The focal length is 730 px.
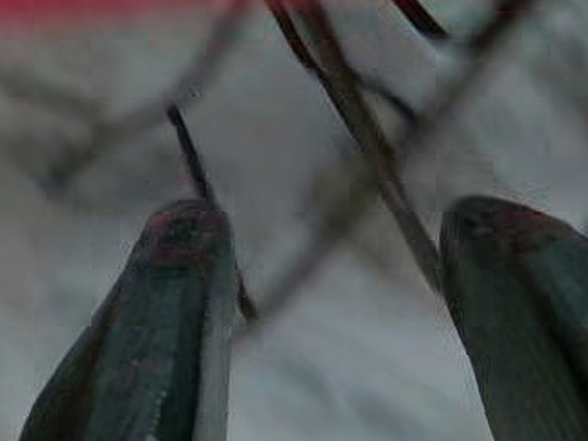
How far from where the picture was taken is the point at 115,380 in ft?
0.199

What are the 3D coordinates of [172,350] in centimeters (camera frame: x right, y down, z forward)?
(-1.1, 1.1, 6.3)

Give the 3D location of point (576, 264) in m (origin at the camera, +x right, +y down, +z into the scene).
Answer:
(0.028, 0.004, 0.073)

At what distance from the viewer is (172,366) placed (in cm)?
6.2

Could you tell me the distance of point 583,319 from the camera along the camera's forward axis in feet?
0.218

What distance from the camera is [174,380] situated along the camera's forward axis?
6.1cm

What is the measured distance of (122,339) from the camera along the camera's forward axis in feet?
0.211

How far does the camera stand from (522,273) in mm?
75

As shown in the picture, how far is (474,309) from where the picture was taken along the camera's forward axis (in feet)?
0.305

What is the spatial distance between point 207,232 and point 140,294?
0.049 ft

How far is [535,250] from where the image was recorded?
77 mm

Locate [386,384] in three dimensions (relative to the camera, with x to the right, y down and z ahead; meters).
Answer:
(0.118, 0.211, 0.954)

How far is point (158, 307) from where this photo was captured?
0.067m
